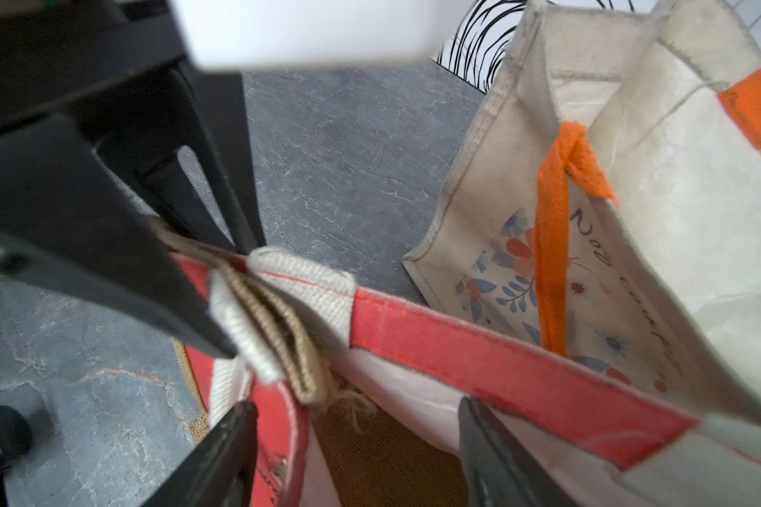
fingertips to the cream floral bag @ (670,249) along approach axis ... 12.1 centimetres
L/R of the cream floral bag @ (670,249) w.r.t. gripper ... right
